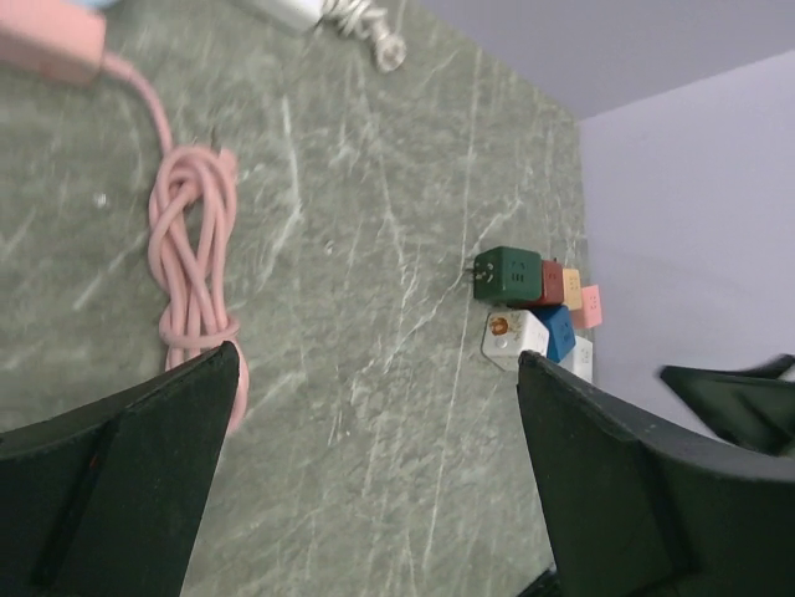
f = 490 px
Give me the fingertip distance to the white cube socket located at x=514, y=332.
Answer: roughly 43.7 cm
